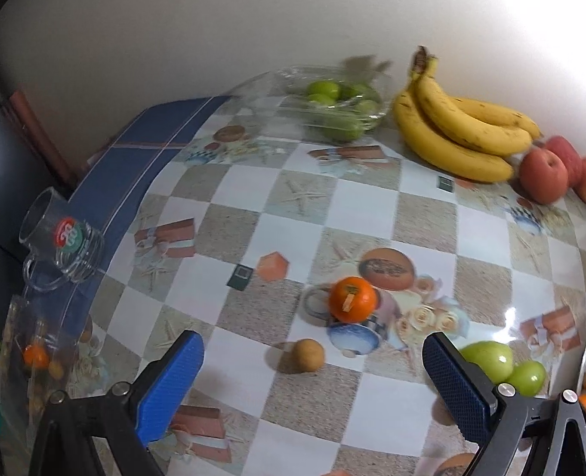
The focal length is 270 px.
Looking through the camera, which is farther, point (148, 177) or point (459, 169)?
point (148, 177)

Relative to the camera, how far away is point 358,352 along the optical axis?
0.636ft

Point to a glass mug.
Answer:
[63,240]

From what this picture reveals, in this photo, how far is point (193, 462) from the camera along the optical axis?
0.157 meters

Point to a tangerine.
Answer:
[353,299]

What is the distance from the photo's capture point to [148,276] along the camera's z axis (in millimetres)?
263

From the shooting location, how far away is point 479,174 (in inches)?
9.77

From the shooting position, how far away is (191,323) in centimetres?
22.8

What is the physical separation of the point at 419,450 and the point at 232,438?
15.2cm

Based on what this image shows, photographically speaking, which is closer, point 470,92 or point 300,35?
point 470,92

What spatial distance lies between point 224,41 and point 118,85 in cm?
34.9

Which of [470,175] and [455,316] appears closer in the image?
[455,316]

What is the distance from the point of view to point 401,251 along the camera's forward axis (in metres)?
0.232

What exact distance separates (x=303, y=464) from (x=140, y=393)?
6.45 inches

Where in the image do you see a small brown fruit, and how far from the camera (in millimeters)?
(307, 355), 178 millimeters

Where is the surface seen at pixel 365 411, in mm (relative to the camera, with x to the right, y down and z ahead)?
(54, 133, 167)

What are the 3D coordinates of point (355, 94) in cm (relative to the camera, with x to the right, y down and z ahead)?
(8.4, -20.4, 32.6)

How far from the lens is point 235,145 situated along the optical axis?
1.160 ft

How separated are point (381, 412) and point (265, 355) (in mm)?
107

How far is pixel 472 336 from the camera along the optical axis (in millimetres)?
179
